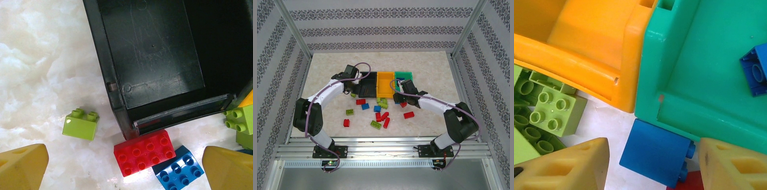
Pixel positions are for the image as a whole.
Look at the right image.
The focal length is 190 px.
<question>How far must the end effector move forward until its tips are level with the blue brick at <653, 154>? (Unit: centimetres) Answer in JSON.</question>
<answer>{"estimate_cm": 1.8}</answer>
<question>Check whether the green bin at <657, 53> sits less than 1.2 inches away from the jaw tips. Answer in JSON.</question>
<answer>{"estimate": false}</answer>
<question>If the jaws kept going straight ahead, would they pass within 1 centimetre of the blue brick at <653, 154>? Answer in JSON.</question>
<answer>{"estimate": false}</answer>
